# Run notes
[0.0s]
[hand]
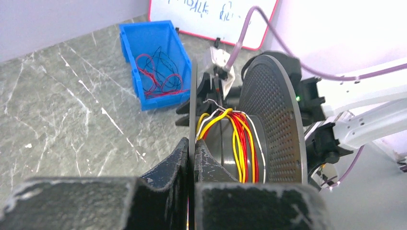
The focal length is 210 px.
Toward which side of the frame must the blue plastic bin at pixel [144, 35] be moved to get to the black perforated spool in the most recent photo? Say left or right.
Right
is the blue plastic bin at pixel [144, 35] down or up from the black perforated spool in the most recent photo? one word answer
Up
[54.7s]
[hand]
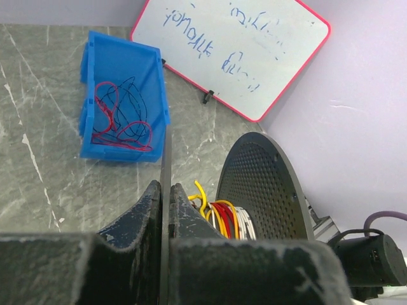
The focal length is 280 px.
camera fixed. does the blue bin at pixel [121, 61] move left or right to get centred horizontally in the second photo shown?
Right
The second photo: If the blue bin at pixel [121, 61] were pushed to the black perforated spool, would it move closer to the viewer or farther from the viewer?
Closer
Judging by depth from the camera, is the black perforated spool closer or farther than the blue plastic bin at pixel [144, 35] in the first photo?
Closer
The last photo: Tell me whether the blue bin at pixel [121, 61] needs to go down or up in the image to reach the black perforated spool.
Down
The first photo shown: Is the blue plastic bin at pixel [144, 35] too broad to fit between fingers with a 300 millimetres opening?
Nope
